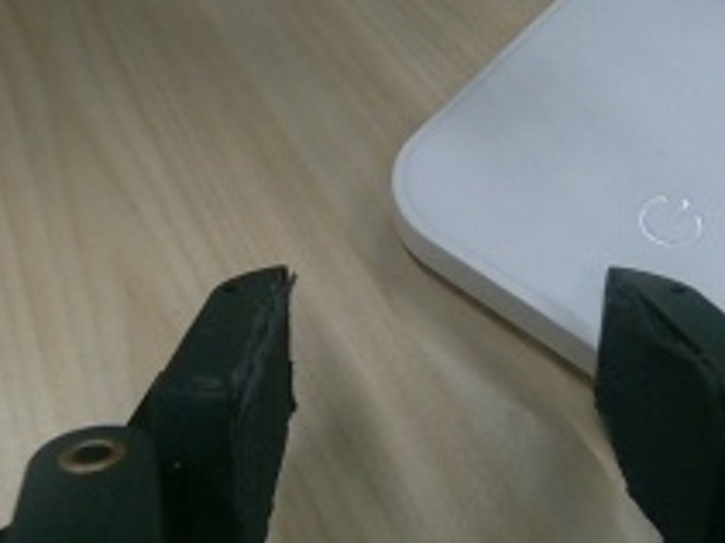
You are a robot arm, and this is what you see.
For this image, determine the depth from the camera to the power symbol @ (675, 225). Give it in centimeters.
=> Approximately 10.8 cm.
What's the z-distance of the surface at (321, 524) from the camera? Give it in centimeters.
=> Roughly 10.7 cm from the viewpoint.
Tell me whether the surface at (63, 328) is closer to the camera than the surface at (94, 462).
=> Nope
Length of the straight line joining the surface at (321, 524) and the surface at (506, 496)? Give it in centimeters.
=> My estimate is 2.7 cm.
